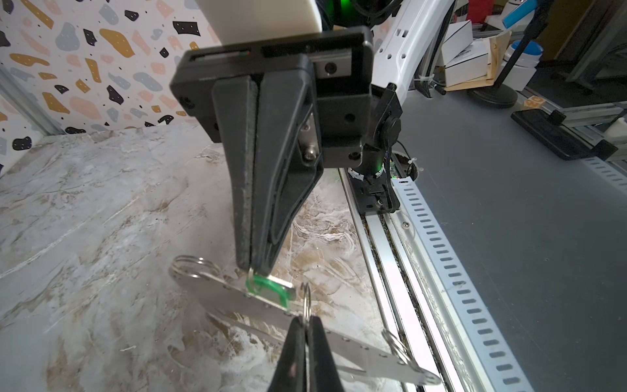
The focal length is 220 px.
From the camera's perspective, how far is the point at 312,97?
103 mm

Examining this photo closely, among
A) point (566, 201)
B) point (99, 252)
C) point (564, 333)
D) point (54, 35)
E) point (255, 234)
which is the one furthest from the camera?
point (54, 35)

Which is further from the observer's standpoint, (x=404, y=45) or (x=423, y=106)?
(x=423, y=106)

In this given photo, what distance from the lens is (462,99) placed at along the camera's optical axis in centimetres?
61.7

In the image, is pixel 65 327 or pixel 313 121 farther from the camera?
pixel 65 327

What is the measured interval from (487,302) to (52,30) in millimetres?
919

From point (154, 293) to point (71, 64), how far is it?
0.579 m

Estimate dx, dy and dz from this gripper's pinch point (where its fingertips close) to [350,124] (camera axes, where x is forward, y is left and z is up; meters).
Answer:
(0.033, -0.024, 0.094)

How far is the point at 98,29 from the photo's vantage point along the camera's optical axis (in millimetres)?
476

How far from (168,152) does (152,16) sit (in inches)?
10.70

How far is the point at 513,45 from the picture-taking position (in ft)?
1.787

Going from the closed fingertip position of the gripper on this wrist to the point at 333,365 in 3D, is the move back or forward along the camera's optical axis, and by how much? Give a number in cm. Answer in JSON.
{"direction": "back", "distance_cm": 2.8}

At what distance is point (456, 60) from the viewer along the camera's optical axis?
591 mm

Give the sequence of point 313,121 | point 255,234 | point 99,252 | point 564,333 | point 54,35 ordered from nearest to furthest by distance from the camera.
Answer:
1. point 255,234
2. point 313,121
3. point 564,333
4. point 99,252
5. point 54,35

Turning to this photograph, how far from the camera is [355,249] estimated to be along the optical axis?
33.4 centimetres

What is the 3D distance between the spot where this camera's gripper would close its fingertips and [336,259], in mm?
234

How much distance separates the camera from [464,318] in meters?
0.270

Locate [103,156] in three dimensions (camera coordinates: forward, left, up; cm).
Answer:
(49.9, 46.9, 10.2)

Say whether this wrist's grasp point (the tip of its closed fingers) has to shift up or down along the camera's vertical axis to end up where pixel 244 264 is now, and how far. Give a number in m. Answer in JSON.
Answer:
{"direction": "up", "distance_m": 0.027}

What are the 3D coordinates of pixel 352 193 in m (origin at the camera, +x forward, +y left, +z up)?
(0.401, -0.077, 0.018)

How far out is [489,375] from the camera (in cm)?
23.6

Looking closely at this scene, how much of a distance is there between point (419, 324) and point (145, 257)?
1.302 feet

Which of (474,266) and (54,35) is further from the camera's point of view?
(54,35)

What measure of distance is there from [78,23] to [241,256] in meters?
0.703

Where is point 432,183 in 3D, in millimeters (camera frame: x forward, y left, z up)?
(416, -233, 36)

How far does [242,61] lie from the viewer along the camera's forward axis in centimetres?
10.7

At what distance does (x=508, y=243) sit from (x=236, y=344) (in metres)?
0.408
